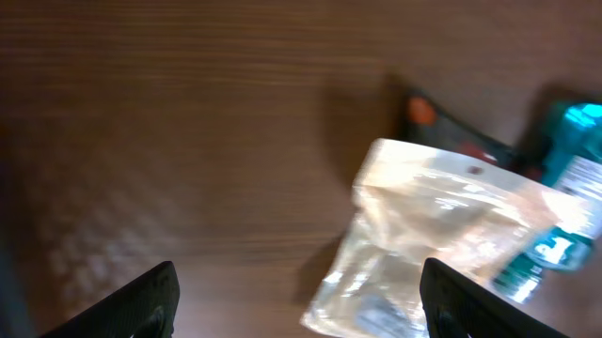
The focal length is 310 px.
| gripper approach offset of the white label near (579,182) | 13.8 centimetres |
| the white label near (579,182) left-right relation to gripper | Right |
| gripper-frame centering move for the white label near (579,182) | 21.8 centimetres right, then 4.1 centimetres down |
